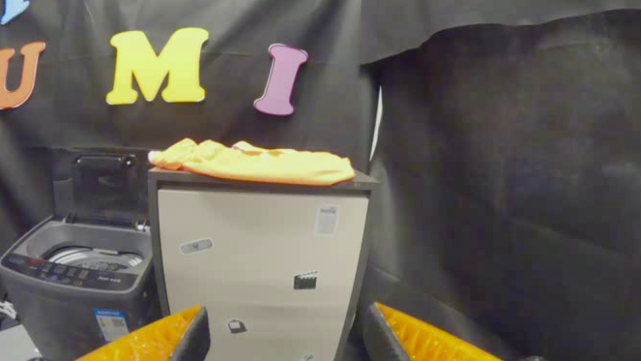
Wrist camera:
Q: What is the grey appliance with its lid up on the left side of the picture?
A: It is a top-loading washing machine.
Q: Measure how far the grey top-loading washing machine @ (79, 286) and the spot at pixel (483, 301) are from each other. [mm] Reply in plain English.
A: 921 mm
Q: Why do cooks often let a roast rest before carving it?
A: Resting helps the meat keep its juices when it is cut.
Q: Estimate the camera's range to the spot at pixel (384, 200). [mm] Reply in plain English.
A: I'd say 1086 mm.
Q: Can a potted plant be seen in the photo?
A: No, there isn't one.
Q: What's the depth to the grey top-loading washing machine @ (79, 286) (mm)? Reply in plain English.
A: It's about 424 mm away.
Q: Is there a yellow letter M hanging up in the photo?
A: Yes, a yellow letter M hangs on the dark backdrop.
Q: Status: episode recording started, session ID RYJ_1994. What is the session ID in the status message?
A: The session ID is RYJ_1994.
